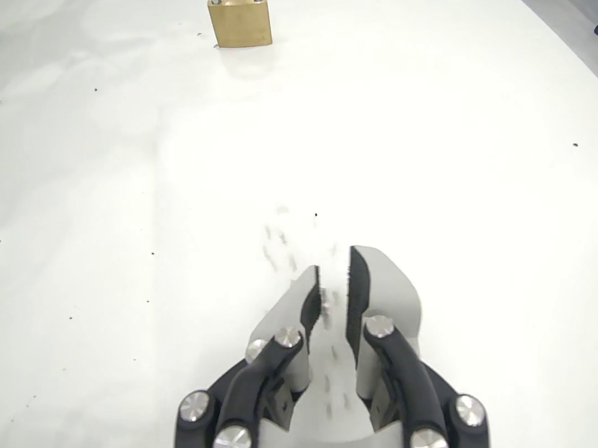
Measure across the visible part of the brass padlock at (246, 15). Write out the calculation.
Physical size ≈ 4.6 cm
Edge pixels: (210, 17), (269, 14)
Size in pixels = √((269 − 210)² + (17 − 14)²) = 59 px
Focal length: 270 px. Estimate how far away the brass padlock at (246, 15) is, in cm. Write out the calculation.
Distance = focal length × physical size / size in pixels = 270 × 4.6 / 59 = 21.1 cm
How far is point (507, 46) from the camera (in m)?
0.238
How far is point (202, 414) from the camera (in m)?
0.066
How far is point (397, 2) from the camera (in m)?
0.250
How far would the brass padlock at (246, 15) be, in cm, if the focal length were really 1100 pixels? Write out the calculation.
Distance = focal length × physical size / size in pixels = 1100 × 4.6 / 59 = 85.8 cm
